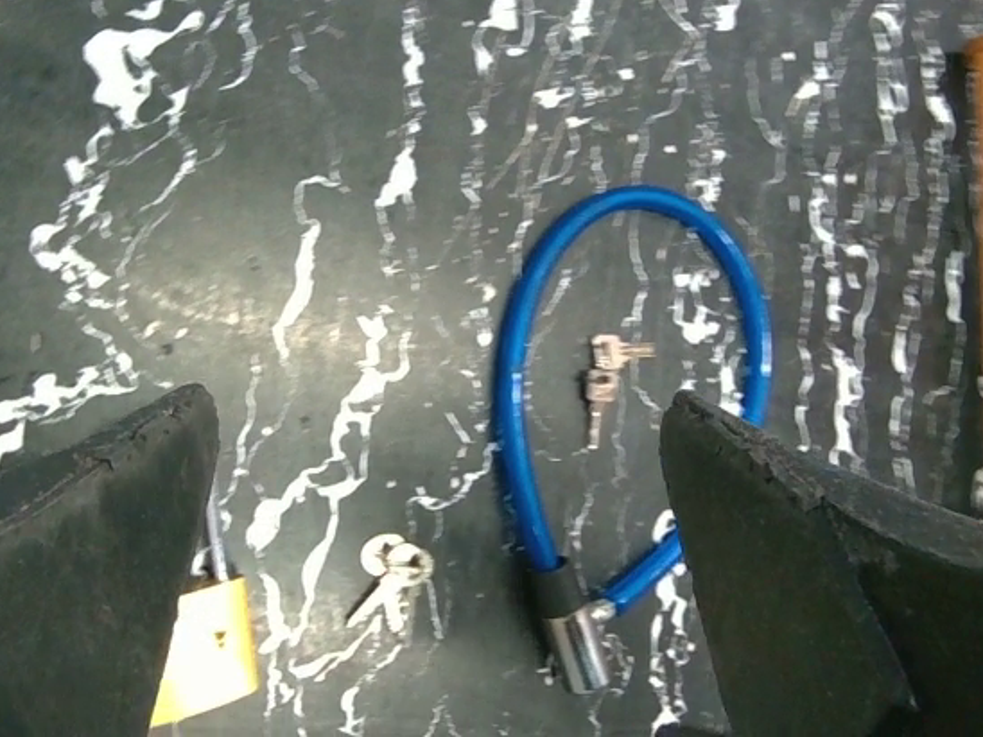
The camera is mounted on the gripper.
Input: Slicing the image top to bottom at a point between the padlock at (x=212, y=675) and the key at (x=612, y=350), would the key at (x=612, y=350) be in the left or right half?
(a) right
(b) left
Output: a
Input: If the padlock and the key at (x=612, y=350) swapped places, would the padlock end up farther right in the picture?
(a) no
(b) yes
Output: b
Input: Which of the key at (x=612, y=350) or the padlock has the larger y coordinate if y increases downward in the image?
(a) the key
(b) the padlock
Output: b
